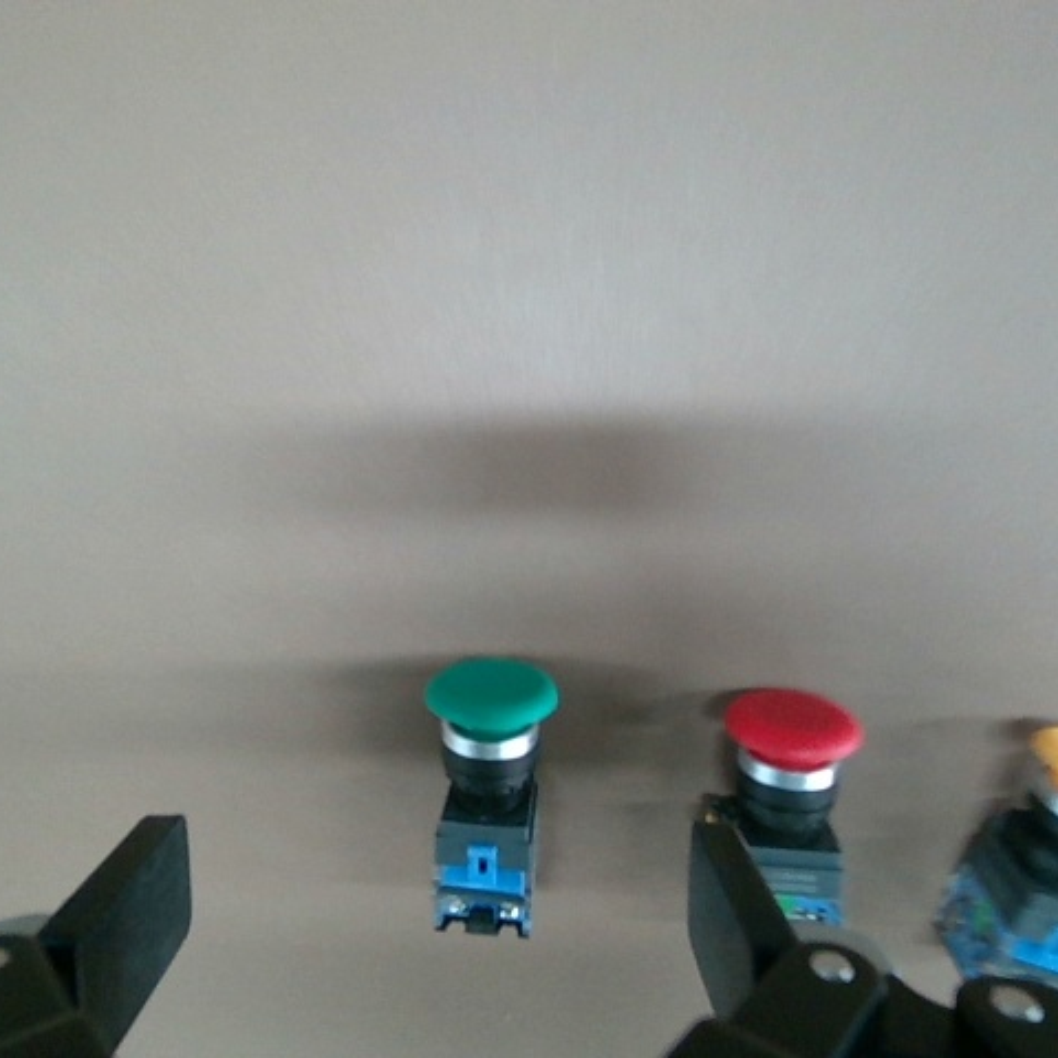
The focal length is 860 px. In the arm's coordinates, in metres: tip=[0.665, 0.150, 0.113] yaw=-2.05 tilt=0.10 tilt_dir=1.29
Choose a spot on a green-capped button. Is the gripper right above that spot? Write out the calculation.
Green-capped button: at (490, 699)
Spot straight below the gripper: (492, 700)
Error right in the image ~ -0.001 m
Error up in the image ~ 0.000 m
Image right, in the arm's axes = (cos(yaw), sin(yaw)) = (cos(-2.05), sin(-2.05)) = (-0.461, -0.887)
Image up, in the arm's axes = (-sin(yaw), cos(yaw)) = (0.887, -0.461)
Move = error right * image right + error up * image up = -0.001 * (-0.461, -0.887) + 0.000 * (0.887, -0.461) = (0.000, 0.001) m
Target = tip + move = (0.665, 0.150) + (0.000, 0.001) = (0.665, 0.151) m
Distance to move = sqrt(0.000**2 + 0.001**2) = 0.001 m
Lined up (within 0.02 m)? 0.001 < 0.02, so yes
